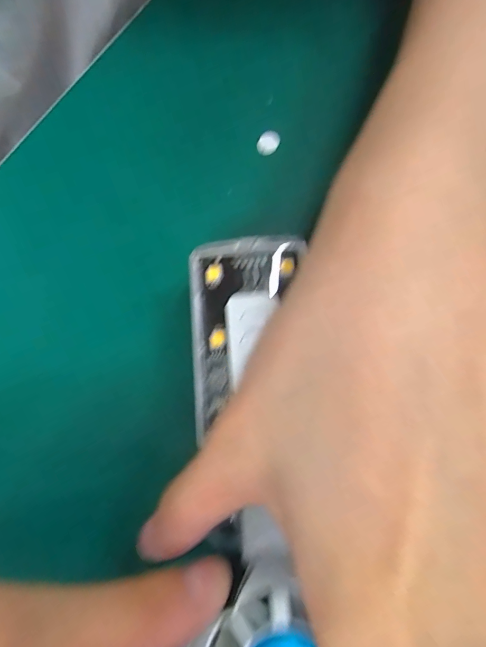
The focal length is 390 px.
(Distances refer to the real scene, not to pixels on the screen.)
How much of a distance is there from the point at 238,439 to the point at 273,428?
0.044 ft

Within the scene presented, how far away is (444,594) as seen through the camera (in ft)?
0.224

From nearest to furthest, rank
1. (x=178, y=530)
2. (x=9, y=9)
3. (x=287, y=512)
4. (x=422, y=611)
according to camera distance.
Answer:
1. (x=422, y=611)
2. (x=287, y=512)
3. (x=178, y=530)
4. (x=9, y=9)

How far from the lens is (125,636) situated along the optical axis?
0.091 metres

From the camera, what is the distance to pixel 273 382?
9.5 centimetres

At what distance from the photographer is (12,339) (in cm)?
21.1

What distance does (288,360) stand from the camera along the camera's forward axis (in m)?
0.093

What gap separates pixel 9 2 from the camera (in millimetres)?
170

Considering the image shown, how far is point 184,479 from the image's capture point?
11.4 centimetres

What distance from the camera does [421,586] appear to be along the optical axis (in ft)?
0.226

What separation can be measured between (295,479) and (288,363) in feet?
0.087

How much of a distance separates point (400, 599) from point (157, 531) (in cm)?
7.6

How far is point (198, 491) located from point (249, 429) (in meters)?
0.026

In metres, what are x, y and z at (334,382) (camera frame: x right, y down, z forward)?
(0.020, 0.013, 0.086)

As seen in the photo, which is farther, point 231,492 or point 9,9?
point 9,9

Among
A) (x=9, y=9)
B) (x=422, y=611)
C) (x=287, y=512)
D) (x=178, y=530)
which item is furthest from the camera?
(x=9, y=9)

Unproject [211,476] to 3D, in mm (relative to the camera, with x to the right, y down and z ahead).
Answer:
(-9, 42, 107)

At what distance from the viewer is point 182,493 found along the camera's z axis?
0.369 feet

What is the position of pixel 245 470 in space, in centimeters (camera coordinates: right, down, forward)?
(0.1, 3.8, 10.0)

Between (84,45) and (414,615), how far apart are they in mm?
281

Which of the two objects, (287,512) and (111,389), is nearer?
(287,512)

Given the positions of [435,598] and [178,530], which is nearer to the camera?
[435,598]

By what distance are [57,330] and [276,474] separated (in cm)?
17.1
